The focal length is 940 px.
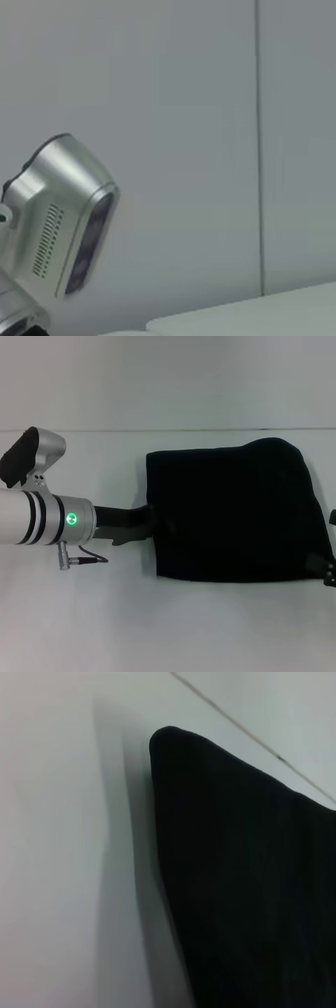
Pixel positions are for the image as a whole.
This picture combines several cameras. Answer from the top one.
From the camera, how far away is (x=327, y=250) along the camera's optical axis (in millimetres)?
1091

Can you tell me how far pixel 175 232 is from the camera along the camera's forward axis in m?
0.99

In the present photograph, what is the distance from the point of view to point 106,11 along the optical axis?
36.81 inches

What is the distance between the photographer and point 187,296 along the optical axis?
3.298 feet

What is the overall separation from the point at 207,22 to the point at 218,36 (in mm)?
19

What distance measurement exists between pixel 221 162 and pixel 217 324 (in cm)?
18.2

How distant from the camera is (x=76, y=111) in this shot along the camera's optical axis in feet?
3.05

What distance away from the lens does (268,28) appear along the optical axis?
1.02 m

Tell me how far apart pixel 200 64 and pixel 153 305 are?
25.7 cm

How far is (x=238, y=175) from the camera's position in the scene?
40.25 inches

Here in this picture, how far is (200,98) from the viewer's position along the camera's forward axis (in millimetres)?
992

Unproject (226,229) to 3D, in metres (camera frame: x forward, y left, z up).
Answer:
(1.021, -0.063, -0.067)

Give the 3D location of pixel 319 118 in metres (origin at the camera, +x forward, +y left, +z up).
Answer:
(1.066, -0.172, 0.056)

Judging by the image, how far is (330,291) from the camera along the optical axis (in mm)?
1043

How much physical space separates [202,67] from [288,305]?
26.6 centimetres

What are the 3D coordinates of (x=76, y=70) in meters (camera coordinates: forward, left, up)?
(0.925, 0.087, 0.093)

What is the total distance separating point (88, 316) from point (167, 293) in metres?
0.09
